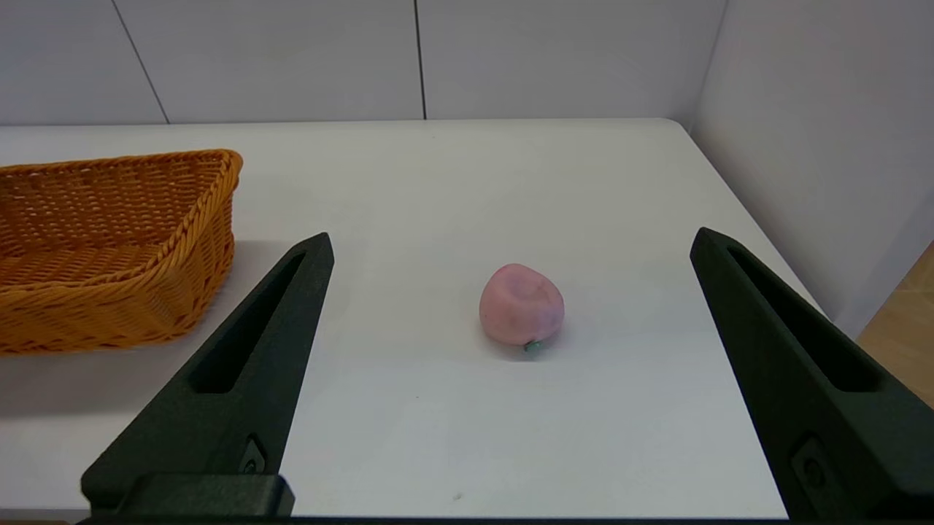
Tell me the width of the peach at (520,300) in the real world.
0.06 m.
